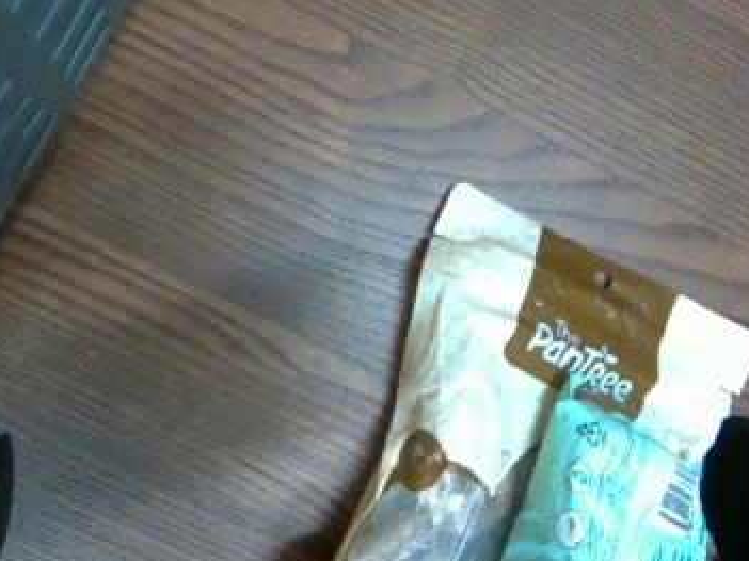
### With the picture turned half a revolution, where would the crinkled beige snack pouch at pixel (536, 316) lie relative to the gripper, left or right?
Left.

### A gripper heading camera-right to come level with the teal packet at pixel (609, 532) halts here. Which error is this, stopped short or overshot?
Stopped short.

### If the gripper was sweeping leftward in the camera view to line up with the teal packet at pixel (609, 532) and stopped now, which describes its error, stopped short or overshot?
Overshot.

